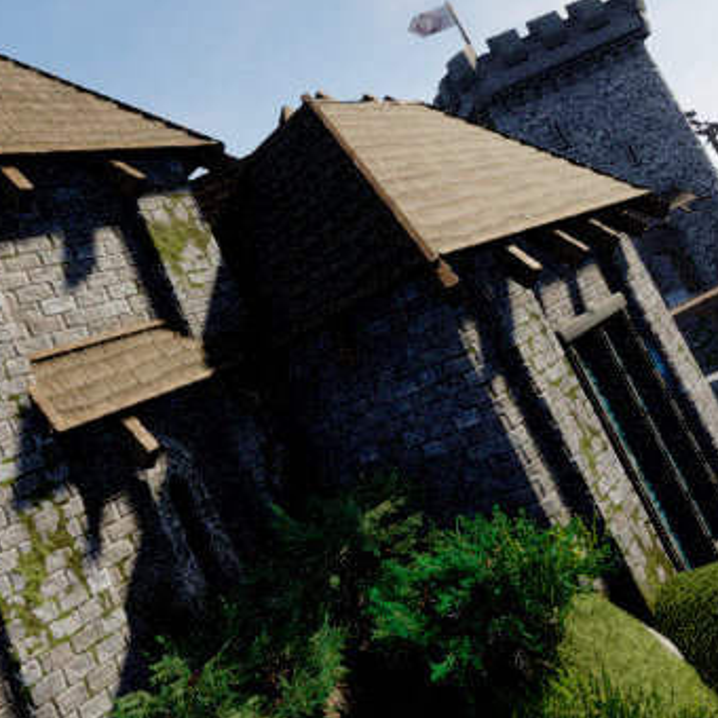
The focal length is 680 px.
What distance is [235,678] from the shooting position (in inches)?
229

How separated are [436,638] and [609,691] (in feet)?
5.08

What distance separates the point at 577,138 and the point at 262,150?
98.2ft

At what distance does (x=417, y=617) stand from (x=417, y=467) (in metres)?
2.44

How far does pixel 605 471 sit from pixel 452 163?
4.48m

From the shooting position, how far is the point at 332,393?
866 cm

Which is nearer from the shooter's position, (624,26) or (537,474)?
(537,474)

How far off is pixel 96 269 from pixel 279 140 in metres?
3.51

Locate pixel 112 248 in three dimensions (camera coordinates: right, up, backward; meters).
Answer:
(-3.03, 1.40, -8.19)

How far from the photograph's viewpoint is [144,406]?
288 inches

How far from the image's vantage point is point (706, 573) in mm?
7543

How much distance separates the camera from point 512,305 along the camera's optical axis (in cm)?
776

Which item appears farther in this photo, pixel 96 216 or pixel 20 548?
pixel 96 216

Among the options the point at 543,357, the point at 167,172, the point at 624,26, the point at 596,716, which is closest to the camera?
the point at 596,716

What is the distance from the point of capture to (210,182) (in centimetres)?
1045

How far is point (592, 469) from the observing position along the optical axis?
7.68 metres

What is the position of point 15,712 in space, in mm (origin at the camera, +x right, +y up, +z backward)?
(-2887, -2909, -6169)

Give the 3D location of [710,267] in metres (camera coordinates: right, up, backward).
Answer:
(18.50, 5.01, -35.23)

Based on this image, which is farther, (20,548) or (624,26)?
(624,26)

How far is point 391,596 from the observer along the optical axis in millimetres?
6139

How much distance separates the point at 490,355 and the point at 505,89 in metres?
31.9

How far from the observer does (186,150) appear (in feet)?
28.8

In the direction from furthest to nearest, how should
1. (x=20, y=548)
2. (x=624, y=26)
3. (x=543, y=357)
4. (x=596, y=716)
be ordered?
1. (x=624, y=26)
2. (x=543, y=357)
3. (x=20, y=548)
4. (x=596, y=716)
